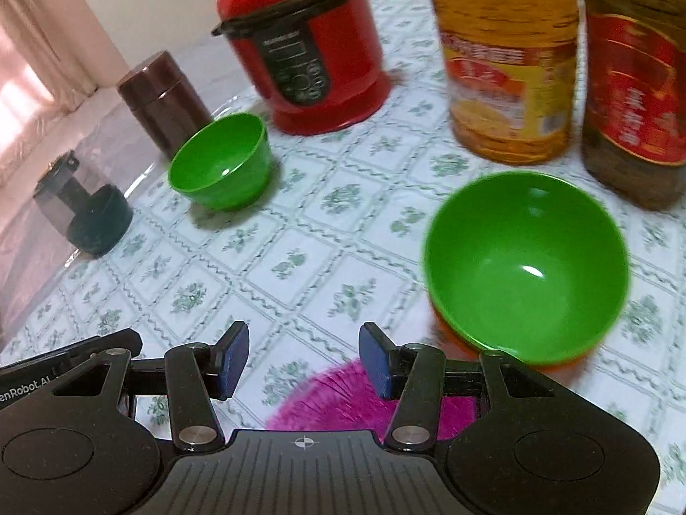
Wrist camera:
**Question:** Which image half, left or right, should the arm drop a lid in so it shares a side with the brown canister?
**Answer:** left

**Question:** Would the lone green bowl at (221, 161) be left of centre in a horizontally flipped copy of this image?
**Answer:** no

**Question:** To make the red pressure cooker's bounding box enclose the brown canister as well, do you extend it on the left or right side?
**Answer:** left

